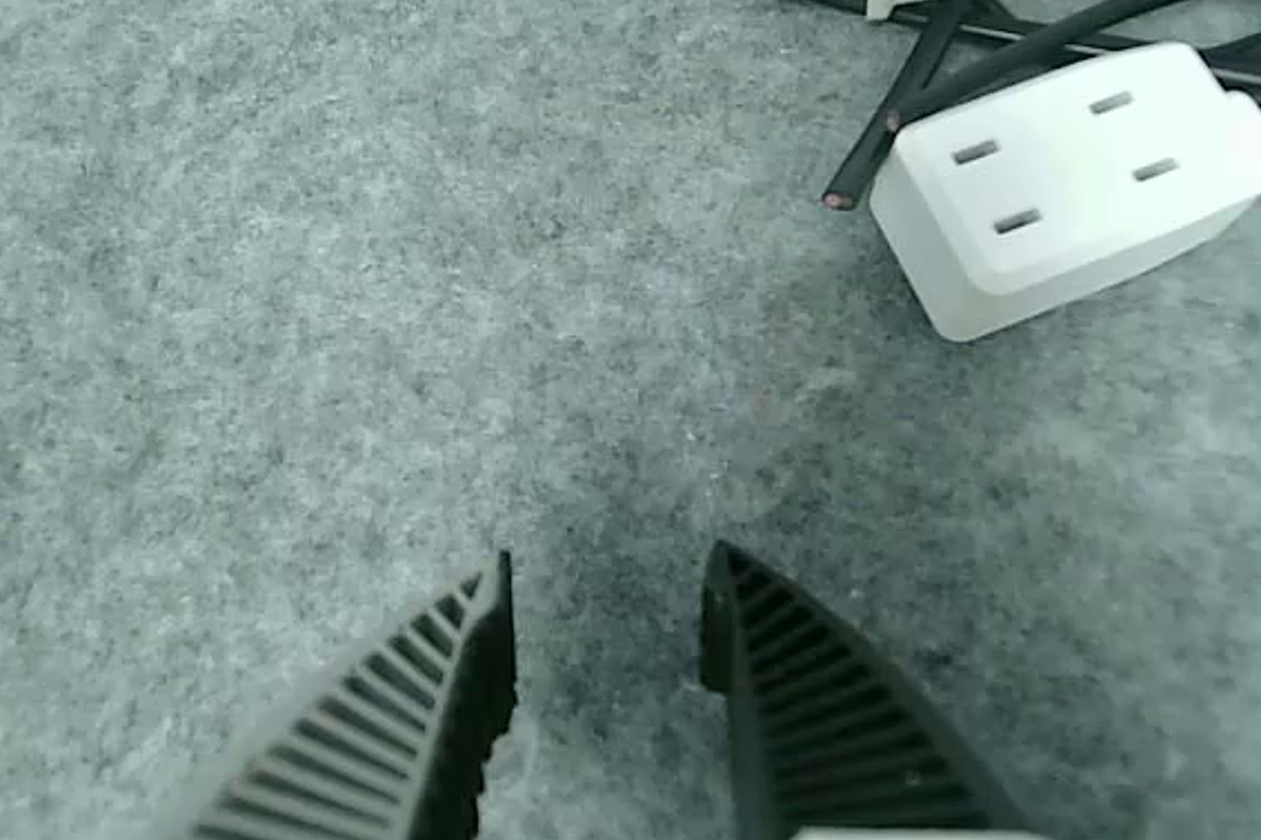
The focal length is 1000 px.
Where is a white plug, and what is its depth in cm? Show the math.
Position in the image: (1033, 196)
Endpoints: (1036, 80), (1116, 282)
Apparent size = sqrt((1116 - 1036)^2 + (282 - 80)^2) = 217 px
Real size ≈ 3.2 cm
Distance = focal length * real size / apparent size = 1000 * 3.2 / 217 = 14.7 cm
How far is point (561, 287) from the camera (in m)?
0.170
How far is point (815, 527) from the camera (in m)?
0.154
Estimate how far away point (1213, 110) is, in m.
0.145
